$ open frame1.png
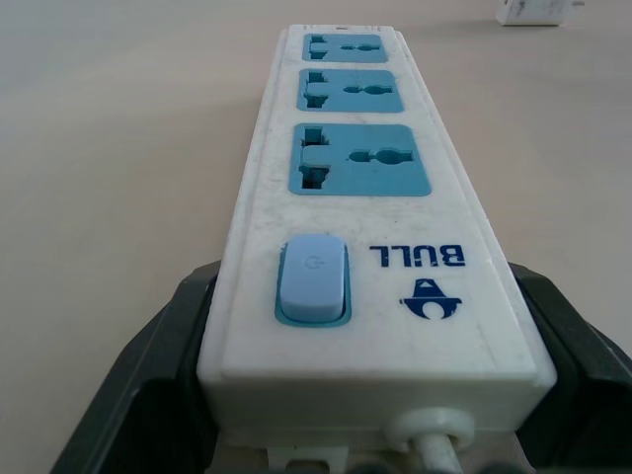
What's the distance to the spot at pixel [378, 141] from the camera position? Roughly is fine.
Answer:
roughly 10 cm
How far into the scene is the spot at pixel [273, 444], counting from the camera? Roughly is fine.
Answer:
roughly 7 cm
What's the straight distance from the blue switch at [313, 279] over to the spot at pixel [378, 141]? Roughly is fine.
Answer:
roughly 5 cm
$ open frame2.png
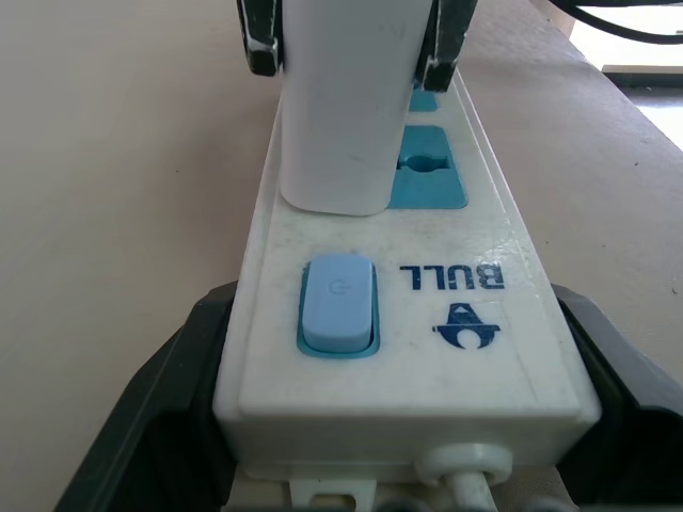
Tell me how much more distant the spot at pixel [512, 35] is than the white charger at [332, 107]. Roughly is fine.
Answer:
roughly 17 cm
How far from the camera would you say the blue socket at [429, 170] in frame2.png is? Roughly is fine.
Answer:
roughly 10 cm
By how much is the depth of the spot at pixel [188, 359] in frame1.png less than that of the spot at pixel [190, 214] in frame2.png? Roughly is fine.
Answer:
8 cm
